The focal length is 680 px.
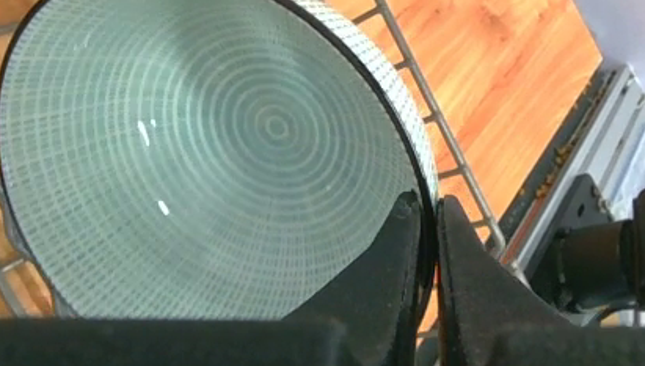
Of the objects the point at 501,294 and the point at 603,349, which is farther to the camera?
the point at 501,294

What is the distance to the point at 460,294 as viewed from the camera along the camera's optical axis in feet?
0.289

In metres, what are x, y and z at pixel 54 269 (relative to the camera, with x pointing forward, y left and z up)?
(0.194, 0.069, -0.022)

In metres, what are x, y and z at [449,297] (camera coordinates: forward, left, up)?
(0.089, -0.017, -0.015)

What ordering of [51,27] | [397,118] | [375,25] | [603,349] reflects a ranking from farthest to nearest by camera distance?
[375,25], [51,27], [397,118], [603,349]

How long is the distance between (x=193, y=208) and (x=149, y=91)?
35 mm

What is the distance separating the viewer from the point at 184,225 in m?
0.203

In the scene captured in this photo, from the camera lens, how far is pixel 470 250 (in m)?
0.105

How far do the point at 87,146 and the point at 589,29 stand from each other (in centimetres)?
64.6

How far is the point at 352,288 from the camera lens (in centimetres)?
9.3

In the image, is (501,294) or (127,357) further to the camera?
(501,294)

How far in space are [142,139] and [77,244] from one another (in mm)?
32

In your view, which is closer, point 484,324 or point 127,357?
point 127,357

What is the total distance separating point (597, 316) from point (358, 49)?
44.3cm

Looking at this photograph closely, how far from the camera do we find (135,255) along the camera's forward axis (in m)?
0.201

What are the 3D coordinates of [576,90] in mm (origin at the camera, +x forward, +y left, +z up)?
(623, -246, 88)

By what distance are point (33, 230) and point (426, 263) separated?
128 mm

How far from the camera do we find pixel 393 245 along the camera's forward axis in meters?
0.109

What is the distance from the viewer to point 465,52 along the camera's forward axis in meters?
0.515

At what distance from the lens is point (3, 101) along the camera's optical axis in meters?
0.175

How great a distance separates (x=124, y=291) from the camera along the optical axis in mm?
200

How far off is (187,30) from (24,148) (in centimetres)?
5.1

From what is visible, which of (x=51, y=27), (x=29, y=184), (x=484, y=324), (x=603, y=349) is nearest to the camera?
(x=603, y=349)
